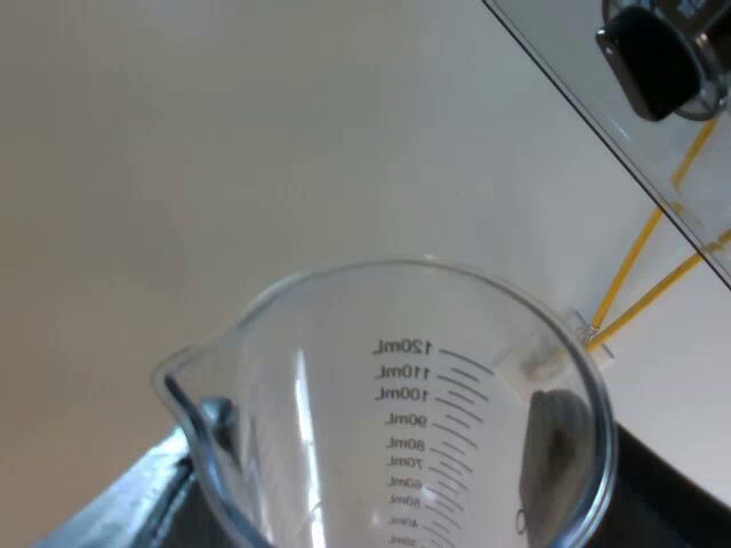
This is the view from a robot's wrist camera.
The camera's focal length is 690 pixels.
[request] Estimate depth: the knob at (657, 57).
A: 3 in
B: 5 in
C: 11 in
[reply] B
[request] Report the depth value at the point at (548, 210).
A: 70 in
B: 34 in
[reply] B
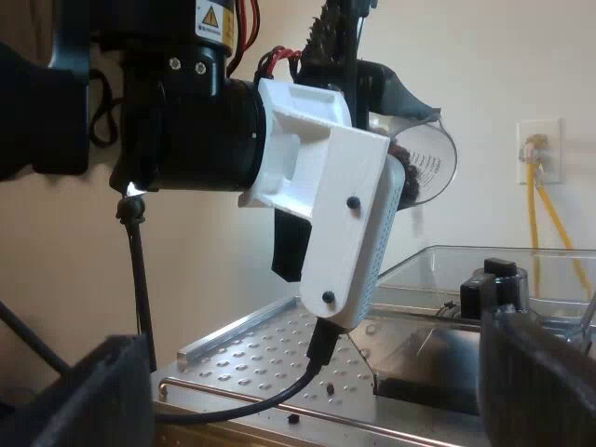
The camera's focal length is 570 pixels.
[request] Estimate depth: the hopper at (521, 265).
A: 8 in
B: 16 in
[reply] B
[request] Report the depth value at the point at (395, 84).
A: 12 in
B: 26 in
[reply] A
